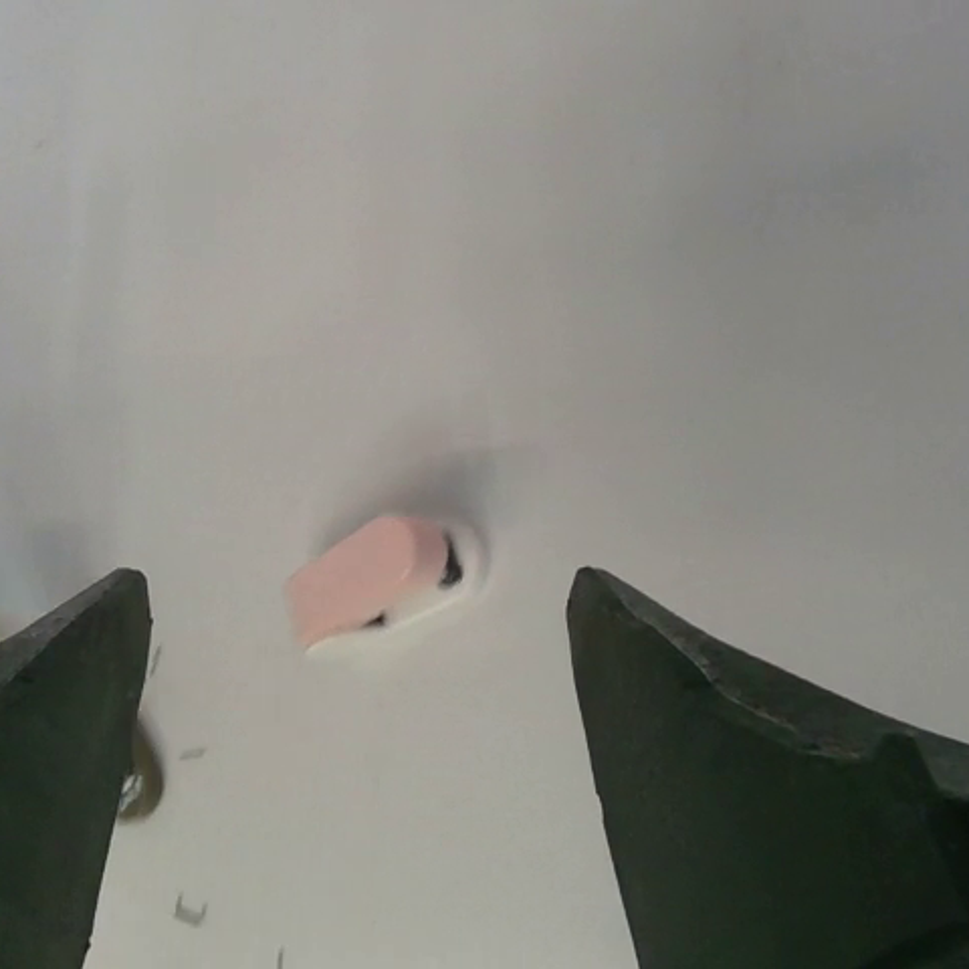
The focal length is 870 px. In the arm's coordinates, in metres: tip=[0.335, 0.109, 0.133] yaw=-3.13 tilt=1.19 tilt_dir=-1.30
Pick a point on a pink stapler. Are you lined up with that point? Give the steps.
Pink stapler: at (400, 570)
Spot straight below the gripper: (600, 625)
Offset right in the image ≈ -0.045 m
Offset up in the image ≈ 0.016 m
Image right, in the arm's axes = (cos(yaw), sin(yaw)) = (cos(-3.13), sin(-3.13)) = (-1.000, -0.012)
Image up, in the arm's axes = (-sin(yaw), cos(yaw)) = (0.012, -1.000)
Move = offset right · image right + offset up · image up = -0.045 · (-1.000, -0.012) + 0.016 · (0.012, -1.000) = (0.045, -0.015) m
Target = tip + move = (0.335, 0.109) + (0.045, -0.015) = (0.380, 0.094) m
Length of the move = √(0.045² + (-0.015)²) = 0.047 m
Lined up (within 0.02 m)? 0.047 ≥ 0.02, so no
